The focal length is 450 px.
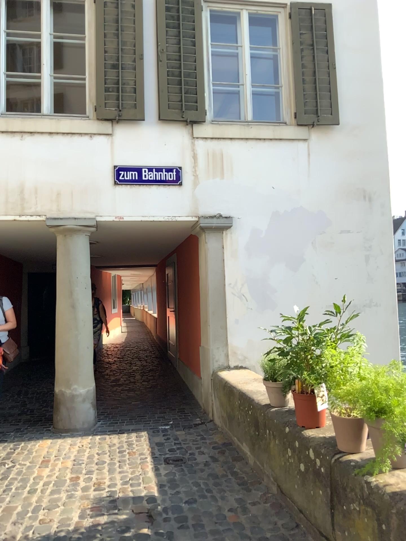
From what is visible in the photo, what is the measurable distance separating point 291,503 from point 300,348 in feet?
3.26

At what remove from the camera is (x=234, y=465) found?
3639 mm

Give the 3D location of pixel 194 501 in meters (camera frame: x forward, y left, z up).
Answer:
(3.10, 0.06, -1.60)

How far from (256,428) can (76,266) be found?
2539 millimetres

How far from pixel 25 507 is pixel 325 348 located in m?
2.27

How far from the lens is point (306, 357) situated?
2.83 metres

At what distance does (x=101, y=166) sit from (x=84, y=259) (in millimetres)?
1031

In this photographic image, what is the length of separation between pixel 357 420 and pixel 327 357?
0.38 meters

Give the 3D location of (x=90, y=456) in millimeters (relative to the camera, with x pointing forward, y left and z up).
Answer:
(3924, 984, -1635)

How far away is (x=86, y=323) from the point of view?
4844 millimetres

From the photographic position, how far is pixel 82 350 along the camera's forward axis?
15.7 feet

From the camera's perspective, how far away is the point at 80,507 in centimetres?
304

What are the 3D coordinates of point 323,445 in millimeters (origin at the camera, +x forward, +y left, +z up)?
(2490, -662, -979)

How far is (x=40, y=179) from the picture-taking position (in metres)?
4.79

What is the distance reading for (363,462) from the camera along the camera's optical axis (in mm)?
2150

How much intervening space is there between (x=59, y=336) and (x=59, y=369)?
357 millimetres

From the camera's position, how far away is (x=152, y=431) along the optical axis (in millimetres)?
4578

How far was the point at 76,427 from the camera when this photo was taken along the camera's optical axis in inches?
183
